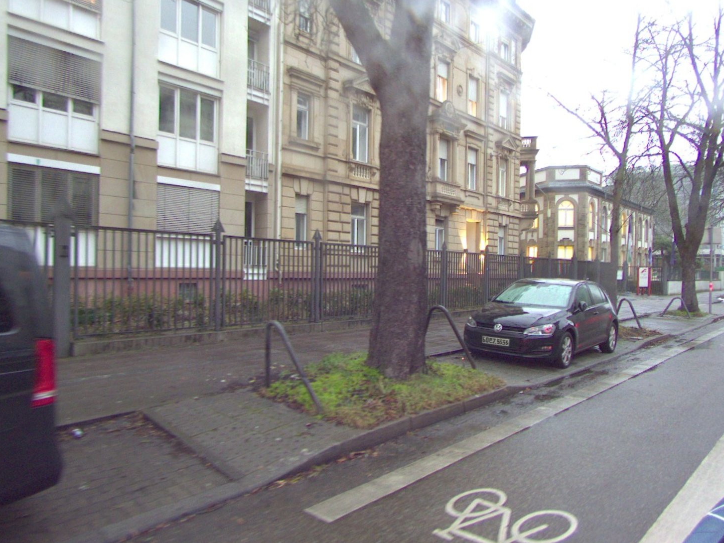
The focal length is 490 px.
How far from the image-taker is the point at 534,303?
30.0ft

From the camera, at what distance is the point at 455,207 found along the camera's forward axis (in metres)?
25.6

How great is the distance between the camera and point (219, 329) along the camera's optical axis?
9439 millimetres

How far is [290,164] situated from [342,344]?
10.4 meters

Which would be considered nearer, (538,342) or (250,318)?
(538,342)

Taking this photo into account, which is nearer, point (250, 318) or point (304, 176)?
point (250, 318)

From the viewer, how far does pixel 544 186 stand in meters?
41.0

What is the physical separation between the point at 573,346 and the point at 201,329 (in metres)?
6.65

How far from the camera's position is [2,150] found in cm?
1124

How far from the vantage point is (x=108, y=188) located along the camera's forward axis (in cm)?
1308

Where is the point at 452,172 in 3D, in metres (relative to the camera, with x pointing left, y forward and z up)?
(-4.59, 25.66, 4.85)

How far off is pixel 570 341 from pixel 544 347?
0.68 m

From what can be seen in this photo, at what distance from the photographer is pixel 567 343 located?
8.47 metres

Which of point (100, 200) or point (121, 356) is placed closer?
point (121, 356)

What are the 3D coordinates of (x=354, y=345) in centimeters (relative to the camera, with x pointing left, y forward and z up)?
(16, 904, -130)

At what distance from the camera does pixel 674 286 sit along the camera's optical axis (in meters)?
34.8

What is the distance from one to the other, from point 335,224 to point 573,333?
11.9 m

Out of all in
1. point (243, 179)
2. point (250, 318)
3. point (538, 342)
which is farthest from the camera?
point (243, 179)

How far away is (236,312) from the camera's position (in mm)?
11771

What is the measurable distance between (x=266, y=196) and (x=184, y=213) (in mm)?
3221

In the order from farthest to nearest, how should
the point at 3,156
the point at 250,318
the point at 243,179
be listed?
1. the point at 243,179
2. the point at 3,156
3. the point at 250,318

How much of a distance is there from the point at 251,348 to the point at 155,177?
8.11 m

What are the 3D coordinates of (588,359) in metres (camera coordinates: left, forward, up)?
(-4.03, 9.16, -1.52)
